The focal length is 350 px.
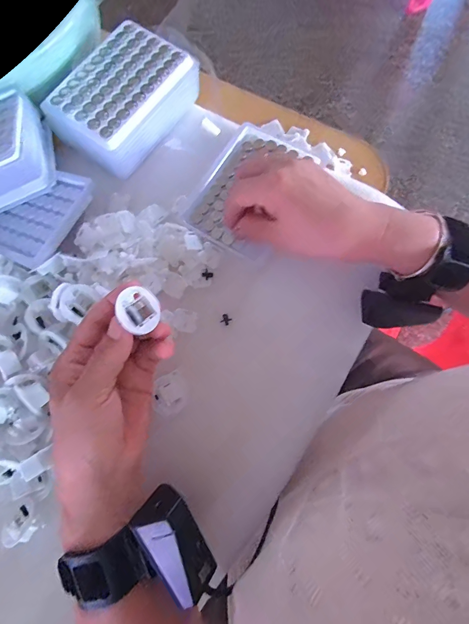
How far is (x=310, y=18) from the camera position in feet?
4.540

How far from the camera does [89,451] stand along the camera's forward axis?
22.1 cm

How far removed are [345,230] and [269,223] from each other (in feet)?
0.194

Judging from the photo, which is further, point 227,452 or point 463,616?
point 227,452

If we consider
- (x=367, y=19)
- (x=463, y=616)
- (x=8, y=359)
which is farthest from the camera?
(x=367, y=19)

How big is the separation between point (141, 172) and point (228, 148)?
0.092 metres

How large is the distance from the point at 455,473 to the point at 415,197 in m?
1.124

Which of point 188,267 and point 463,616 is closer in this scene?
point 463,616

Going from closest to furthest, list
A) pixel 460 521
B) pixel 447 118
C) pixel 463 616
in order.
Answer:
pixel 463 616 → pixel 460 521 → pixel 447 118

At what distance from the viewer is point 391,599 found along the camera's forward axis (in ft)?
0.511

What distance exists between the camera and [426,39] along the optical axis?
1.260 metres

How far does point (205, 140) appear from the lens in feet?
1.183

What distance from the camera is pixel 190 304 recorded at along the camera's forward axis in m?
0.316

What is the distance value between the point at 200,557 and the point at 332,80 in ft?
4.642

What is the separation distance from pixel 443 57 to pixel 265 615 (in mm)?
1686

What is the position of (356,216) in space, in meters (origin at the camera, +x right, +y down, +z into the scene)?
(0.089, -0.070, 0.256)

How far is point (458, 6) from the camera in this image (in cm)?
134.6

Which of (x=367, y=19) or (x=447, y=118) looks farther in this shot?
(x=367, y=19)

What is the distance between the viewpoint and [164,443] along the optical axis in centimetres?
28.5

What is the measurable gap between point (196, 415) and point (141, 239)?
166mm

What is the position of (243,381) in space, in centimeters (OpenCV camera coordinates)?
(0.8, 6.3, 31.5)

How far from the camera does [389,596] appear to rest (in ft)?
0.516

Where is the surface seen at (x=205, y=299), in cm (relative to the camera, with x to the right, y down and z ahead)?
(-2.6, -1.2, 31.8)
